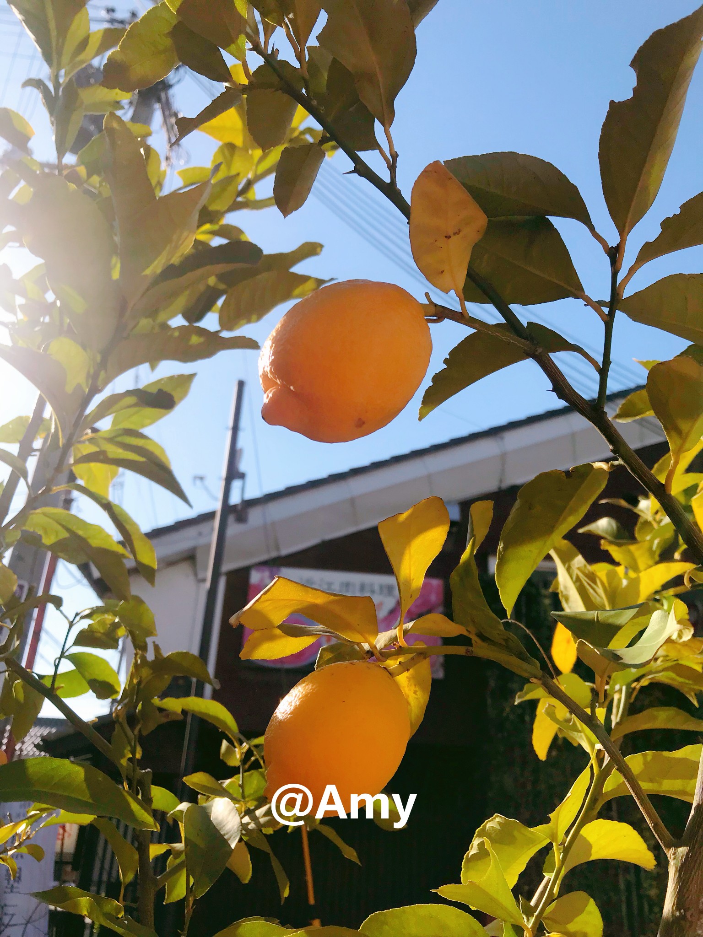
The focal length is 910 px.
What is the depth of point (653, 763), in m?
0.452
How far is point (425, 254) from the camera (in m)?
0.345
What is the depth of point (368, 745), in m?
0.348
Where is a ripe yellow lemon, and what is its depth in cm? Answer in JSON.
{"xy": [345, 361], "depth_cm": 35.0}
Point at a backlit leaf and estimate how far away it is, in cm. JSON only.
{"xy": [543, 523], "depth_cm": 39.0}
